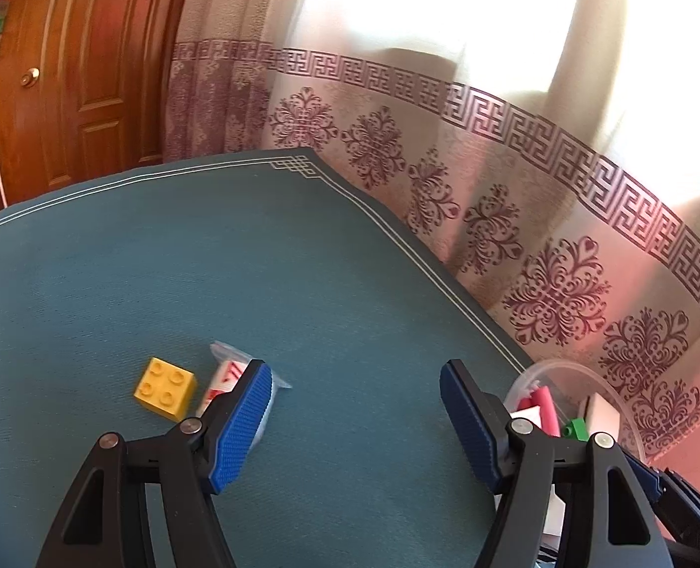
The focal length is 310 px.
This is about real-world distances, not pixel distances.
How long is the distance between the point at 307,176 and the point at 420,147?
17.7cm

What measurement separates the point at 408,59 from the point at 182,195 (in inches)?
14.54

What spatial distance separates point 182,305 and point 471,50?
14.73 inches

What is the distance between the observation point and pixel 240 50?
45.6 centimetres

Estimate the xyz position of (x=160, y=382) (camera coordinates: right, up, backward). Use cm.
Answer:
(-11.7, -6.0, -15.5)

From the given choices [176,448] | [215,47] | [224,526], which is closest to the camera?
[176,448]

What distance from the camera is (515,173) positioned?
260 mm

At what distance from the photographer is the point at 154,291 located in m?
0.222

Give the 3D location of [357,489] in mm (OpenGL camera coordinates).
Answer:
(4, -128, -158)

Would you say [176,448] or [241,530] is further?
[241,530]

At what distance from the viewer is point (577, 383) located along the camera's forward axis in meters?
0.240

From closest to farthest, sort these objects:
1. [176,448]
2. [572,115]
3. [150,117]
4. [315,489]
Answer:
[176,448], [315,489], [572,115], [150,117]

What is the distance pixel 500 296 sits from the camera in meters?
0.310

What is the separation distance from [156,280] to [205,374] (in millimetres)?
106

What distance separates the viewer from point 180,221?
295 mm

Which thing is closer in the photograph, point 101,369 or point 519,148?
point 101,369

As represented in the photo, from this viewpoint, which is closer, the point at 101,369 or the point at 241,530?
the point at 241,530

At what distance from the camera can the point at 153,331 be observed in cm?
19.5

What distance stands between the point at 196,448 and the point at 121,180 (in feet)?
1.431

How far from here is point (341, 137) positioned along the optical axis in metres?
0.497

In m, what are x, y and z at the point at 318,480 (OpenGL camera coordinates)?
(-0.020, -0.120, -0.158)

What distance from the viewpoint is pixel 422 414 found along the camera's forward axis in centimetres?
20.8

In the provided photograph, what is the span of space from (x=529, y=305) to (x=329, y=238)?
229 mm
